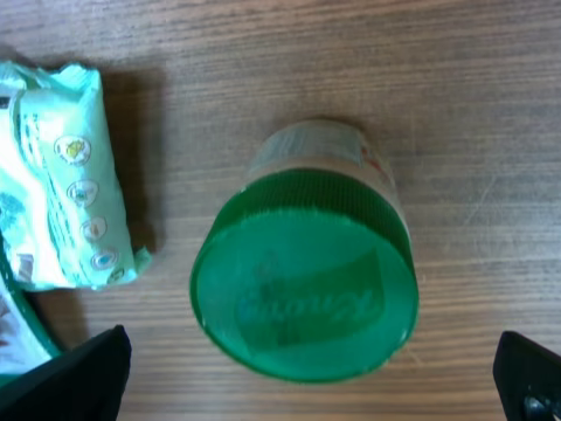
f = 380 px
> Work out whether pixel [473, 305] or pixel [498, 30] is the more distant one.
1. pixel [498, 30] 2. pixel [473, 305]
2. pixel [473, 305]
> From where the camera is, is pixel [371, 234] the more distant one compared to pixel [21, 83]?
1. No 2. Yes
1. No
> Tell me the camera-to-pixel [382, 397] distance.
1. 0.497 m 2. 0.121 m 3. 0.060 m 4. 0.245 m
4. 0.245 m
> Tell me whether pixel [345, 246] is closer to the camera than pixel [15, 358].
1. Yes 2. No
1. Yes
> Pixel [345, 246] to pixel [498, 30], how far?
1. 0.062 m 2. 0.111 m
2. 0.111 m
